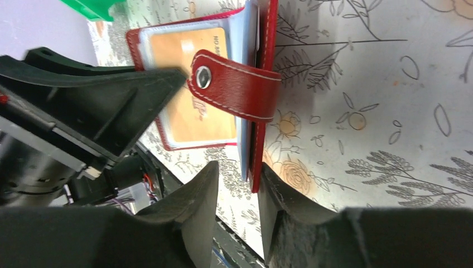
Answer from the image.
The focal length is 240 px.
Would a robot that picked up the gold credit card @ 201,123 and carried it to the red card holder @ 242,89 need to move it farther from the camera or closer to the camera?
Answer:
Closer
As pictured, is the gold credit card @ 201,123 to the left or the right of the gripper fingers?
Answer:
Left
